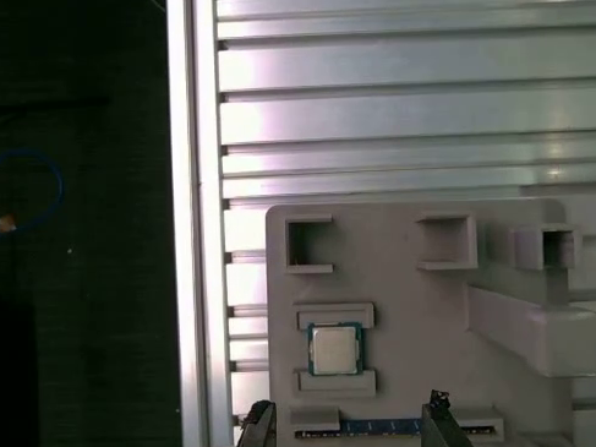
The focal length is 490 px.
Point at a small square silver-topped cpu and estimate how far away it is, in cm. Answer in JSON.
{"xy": [334, 344], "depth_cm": 33.9}
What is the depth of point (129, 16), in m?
1.242
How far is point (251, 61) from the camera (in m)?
0.367
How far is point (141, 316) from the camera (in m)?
1.219
